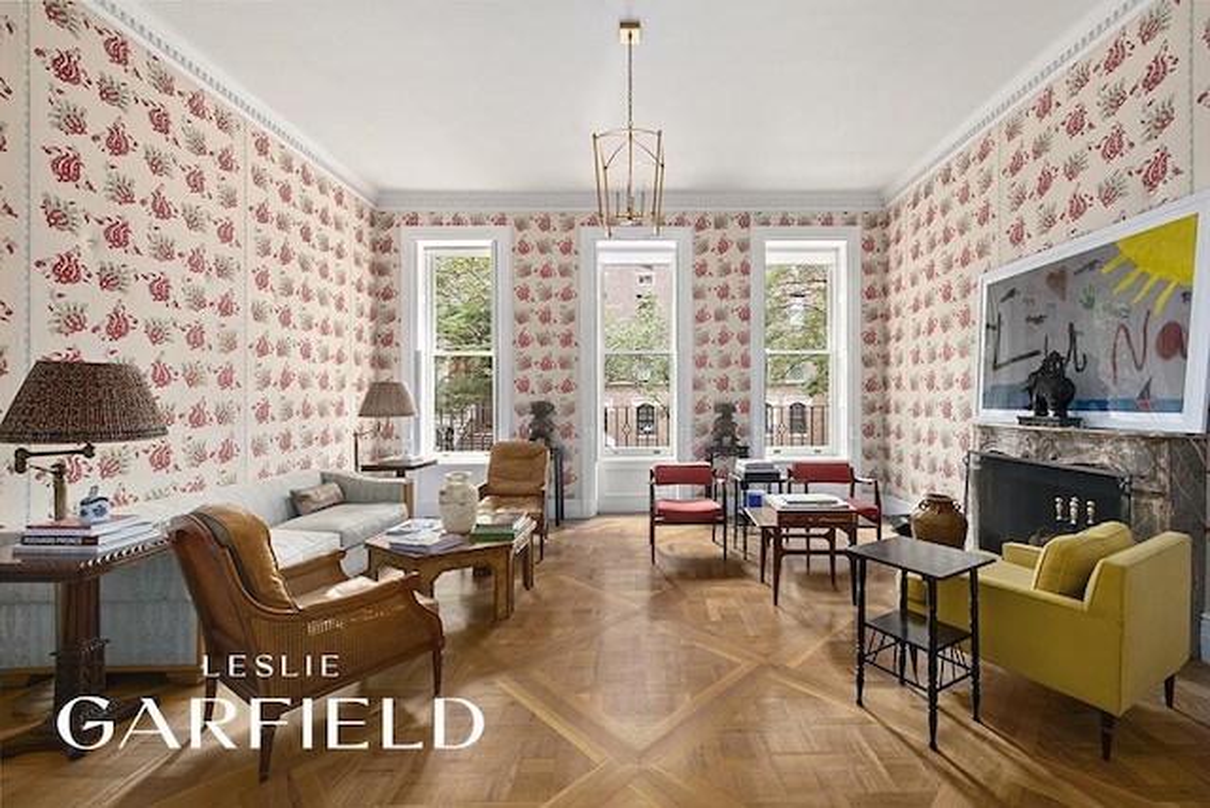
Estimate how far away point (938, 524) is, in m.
2.910
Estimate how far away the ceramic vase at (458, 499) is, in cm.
370.3
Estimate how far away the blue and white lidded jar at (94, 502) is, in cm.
246.1
